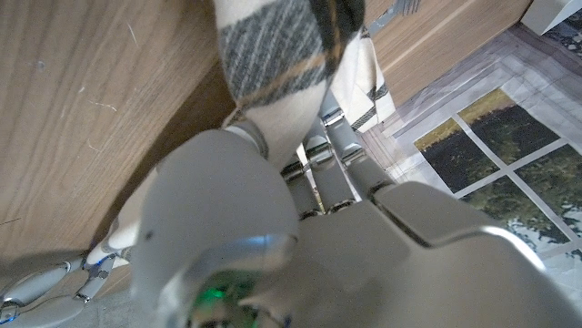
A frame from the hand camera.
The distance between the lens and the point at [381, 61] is 30 centimetres.
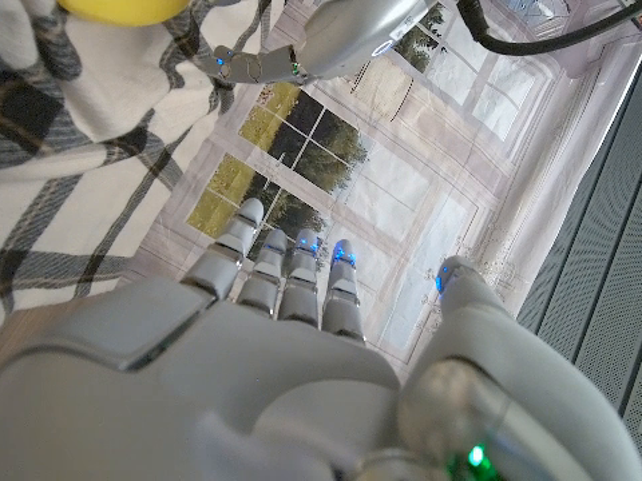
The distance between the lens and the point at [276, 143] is 63 centimetres.
